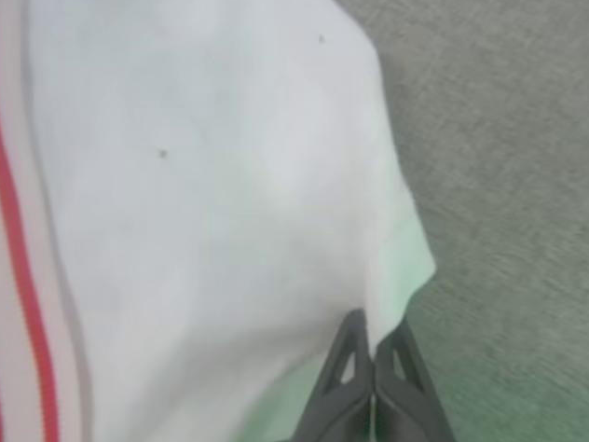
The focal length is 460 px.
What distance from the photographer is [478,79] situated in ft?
0.465

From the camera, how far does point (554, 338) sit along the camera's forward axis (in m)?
0.113

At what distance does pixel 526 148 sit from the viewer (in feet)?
0.436

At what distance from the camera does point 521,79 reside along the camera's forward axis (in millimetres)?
141

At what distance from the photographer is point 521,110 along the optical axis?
13.7 cm

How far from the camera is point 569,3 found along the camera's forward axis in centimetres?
14.7

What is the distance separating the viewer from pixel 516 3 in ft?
0.490

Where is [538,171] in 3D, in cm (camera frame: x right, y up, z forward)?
(7.4, 1.5, 13.1)

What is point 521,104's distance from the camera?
0.138 meters

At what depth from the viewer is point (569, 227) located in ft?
0.406

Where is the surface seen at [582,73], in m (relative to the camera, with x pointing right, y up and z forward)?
(0.094, 0.049, 0.139)
